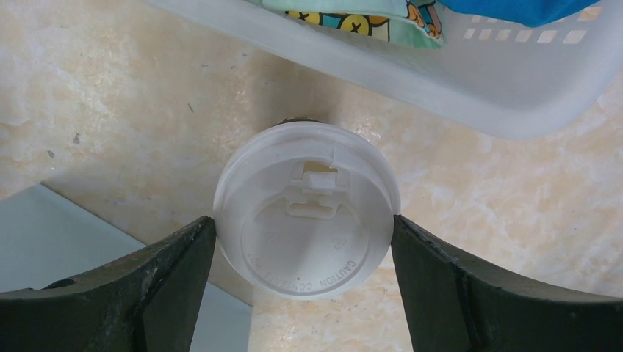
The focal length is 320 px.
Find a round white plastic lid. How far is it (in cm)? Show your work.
Pixel: (308, 198)
Opposite edges: (217, 185), (392, 235)
Span in the image = √((392 - 217)² + (235 - 185)²) = 182 px
Real span ≈ 8.0 cm
Depth = focal length · real span / span in the image = 320 · 8.0 / 182 = 14.1 cm
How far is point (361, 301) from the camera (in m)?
0.308
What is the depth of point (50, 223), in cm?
23.3
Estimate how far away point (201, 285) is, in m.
0.127
